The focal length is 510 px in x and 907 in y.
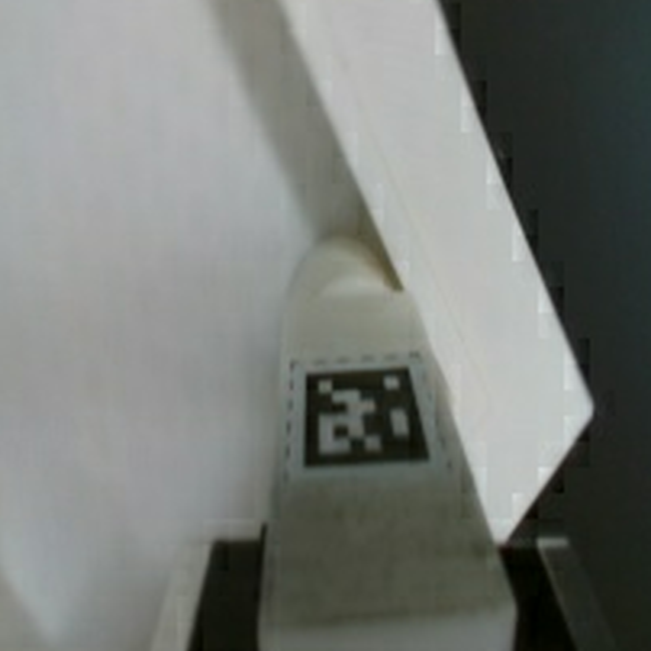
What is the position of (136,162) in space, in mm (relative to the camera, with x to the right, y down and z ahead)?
(-51, -25, 139)

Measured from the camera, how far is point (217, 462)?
15.6cm

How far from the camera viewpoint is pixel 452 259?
125 millimetres

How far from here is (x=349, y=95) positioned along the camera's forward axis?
11.6 centimetres

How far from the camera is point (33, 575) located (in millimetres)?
158

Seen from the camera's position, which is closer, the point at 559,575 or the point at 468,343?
the point at 559,575

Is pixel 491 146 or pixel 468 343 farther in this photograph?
pixel 491 146

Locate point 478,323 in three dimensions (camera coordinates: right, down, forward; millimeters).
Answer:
(39, 0, 128)

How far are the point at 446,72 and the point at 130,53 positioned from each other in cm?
8.1

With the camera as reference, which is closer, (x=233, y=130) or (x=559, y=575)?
(x=559, y=575)

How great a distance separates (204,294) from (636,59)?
13.2cm

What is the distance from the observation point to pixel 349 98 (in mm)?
116

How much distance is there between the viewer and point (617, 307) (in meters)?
0.161

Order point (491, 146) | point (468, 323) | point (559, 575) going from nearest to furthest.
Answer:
point (559, 575)
point (468, 323)
point (491, 146)

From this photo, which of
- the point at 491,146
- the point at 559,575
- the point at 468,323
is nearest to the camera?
the point at 559,575

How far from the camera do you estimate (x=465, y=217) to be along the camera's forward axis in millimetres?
123

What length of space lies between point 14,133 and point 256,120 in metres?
0.063

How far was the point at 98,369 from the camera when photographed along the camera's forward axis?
0.149 m

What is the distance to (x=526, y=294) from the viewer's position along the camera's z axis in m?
0.128

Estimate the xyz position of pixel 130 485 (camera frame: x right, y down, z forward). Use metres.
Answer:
(-0.059, 0.027, 0.155)

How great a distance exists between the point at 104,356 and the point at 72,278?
1.5cm

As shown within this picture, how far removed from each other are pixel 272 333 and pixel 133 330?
0.129 feet

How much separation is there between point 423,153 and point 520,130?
4.6 cm
